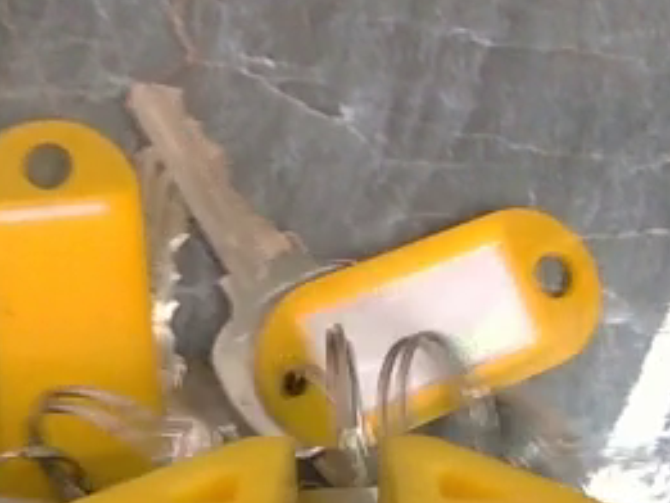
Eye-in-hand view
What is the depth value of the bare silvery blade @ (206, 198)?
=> About 0.137 m
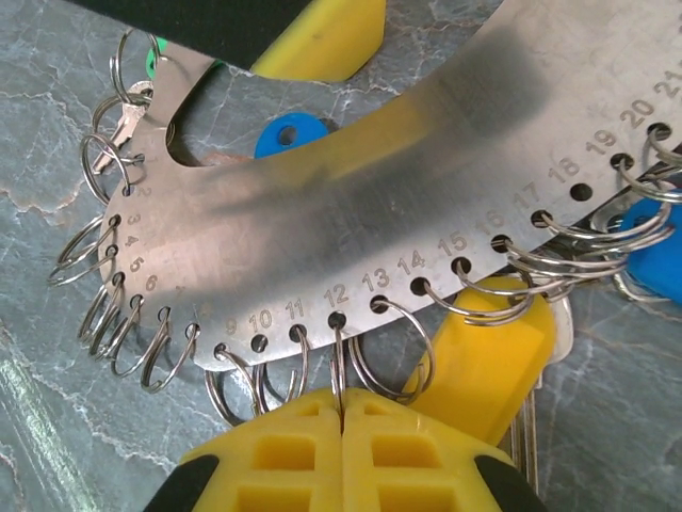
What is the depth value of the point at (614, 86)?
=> About 0.088 m
